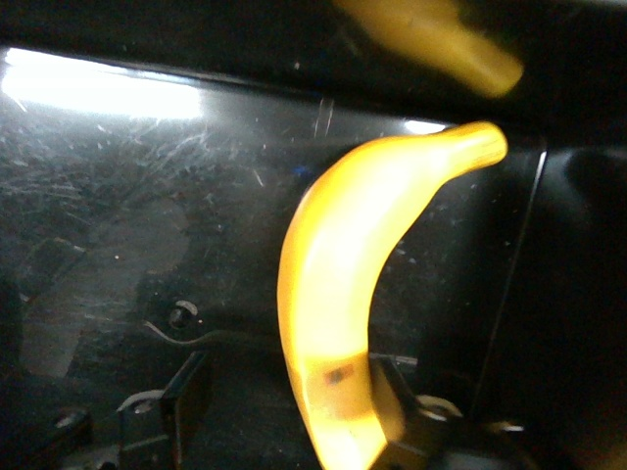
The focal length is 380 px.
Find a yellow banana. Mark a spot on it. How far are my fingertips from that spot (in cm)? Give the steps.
Where the fingertips would meet: pixel (292, 382), depth ~ 16.4 cm
Yellow banana: pixel (353, 284), depth ~ 13.6 cm
Forward = object depth - fingertip depth = 13.6 - 16.4 = -2.8 cm
Right of the fingertips ~ 2.3 cm
Down from the fingertips ~ -4.6 cm
Distance = sqrt(forward**2 + right**2 + down**2) = sqrt((-2.8)**2 + 2.3**2 + (-4.6)**2) = 5.9 cm
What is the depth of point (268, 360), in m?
0.183
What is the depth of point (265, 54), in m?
0.122
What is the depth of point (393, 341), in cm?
18.0
